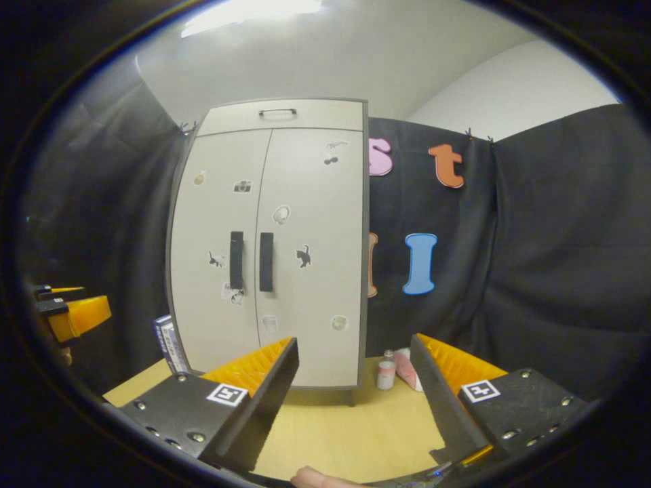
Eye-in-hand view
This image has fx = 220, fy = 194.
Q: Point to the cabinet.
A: (x=270, y=244)
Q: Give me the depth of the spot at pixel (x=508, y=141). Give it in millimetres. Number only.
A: 764
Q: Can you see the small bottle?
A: yep
